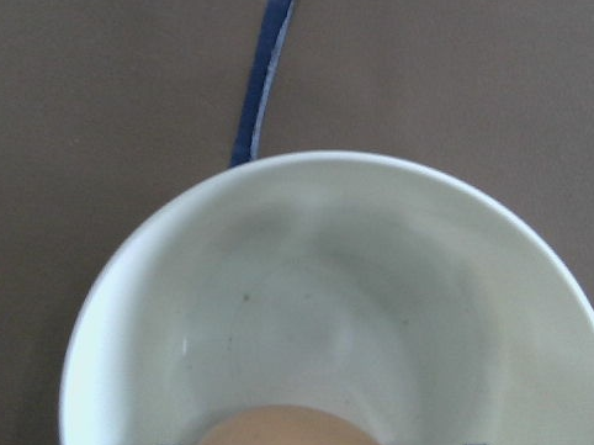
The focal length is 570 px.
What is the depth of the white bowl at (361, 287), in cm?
17.1
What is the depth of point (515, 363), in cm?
16.0
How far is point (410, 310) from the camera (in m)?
0.17
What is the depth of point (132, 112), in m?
0.18
